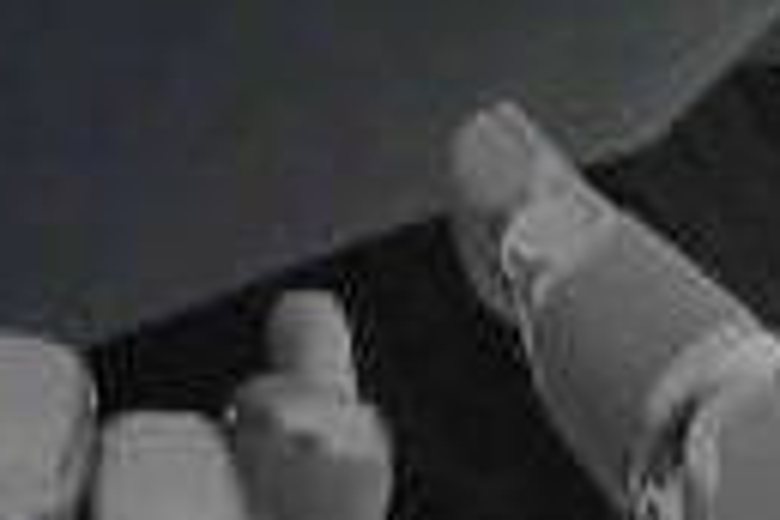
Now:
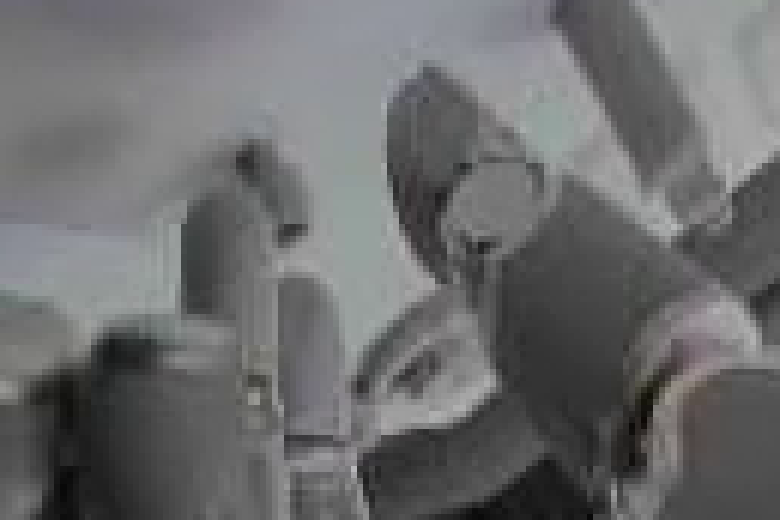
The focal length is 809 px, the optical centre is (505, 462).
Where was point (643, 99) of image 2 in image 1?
out of view
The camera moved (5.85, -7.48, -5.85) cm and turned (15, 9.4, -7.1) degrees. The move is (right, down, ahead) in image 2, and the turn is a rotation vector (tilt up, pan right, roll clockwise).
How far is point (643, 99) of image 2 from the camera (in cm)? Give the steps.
In image 1: out of view, so can't triangulate
Estimated depth ~ 15.9 cm
